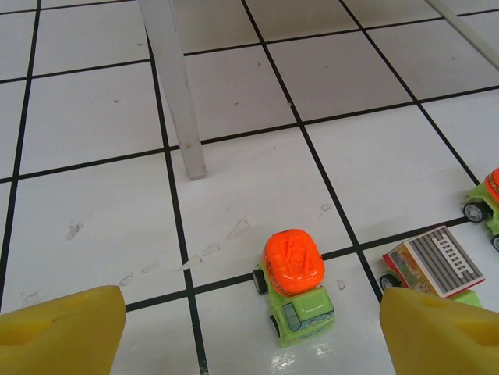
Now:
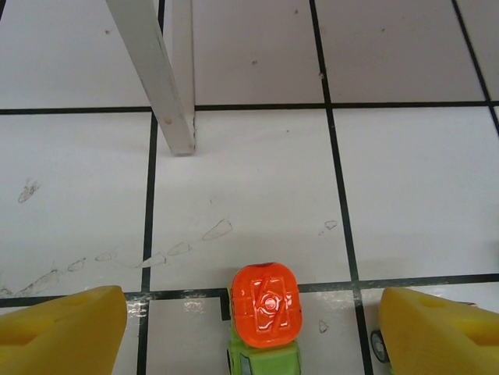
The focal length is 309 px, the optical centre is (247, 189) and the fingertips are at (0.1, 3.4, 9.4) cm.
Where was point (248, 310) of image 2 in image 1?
[282, 263]
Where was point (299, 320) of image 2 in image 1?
[322, 264]
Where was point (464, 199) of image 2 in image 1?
[420, 170]
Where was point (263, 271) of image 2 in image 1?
[286, 234]
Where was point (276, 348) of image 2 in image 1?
[310, 289]
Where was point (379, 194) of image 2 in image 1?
[356, 178]
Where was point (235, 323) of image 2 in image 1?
[275, 277]
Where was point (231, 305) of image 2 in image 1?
[267, 270]
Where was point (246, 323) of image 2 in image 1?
[283, 273]
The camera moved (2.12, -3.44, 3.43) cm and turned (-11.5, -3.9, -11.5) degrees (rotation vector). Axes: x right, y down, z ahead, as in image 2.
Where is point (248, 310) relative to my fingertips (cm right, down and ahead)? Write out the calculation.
In image 1: (282, 263)
Lens distortion: small
Without the rotation = (282, 263) rotated by (11.5, 3.9, 11.5) degrees = (293, 208)
Parallax in y = 208 - 310 = -102 px
Pixels from centre = 208 - 189 = 19 px
Depth = (focal length * move down - pixels from centre * move ahead) / parallax = (309 * (-3.44) - 19 * 3.43) / (-102) = (-1062.96 - 65.17) / (-102) = -1128.13 / (-102) = 11.1 cm
Right of the camera = (x - centre x) * depth / focal length = (248 - 247) * 11.1 / 309 = 0.0 cm
Down from the camera = (y - centre y) * depth / focal length = (310 - 189) * 11.1 / 309 = 4.3 cm
Offset = (right, down, depth) - fingertips = (0.0, 4.3, 11.1) - (0.1, 3.4, 9.4) = (-0.1, 0.9, 1.7) cm
Between the fingers? maybe
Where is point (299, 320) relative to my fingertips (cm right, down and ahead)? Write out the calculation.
In image 1: (322, 264)
Lens distortion: small
Without the rotation = (322, 264) rotated by (11.5, 3.9, 11.5) degrees = (332, 217)
Parallax in y = 217 - 320 = -103 px
Pixels from centre = 217 - 189 = 28 px
Depth = (focal length * move down - pixels from centre * move ahead) / parallax = (309 * (-3.44) - 28 * 3.43) / (-103) = (-1062.96 - 96.04) / (-103) = -1159 / (-103) = 11.3 cm
Right of the camera = (x - centre x) * depth / focal length = (299 - 247) * 11.3 / 309 = 1.9 cm
Down from the camera = (y - centre y) * depth / focal length = (320 - 189) * 11.3 / 309 = 4.8 cm
Offset = (right, down, depth) - fingertips = (1.9, 4.8, 11.3) - (0.1, 3.4, 9.4) = (1.8, 1.4, 1.9) cm
Between the fingers? no
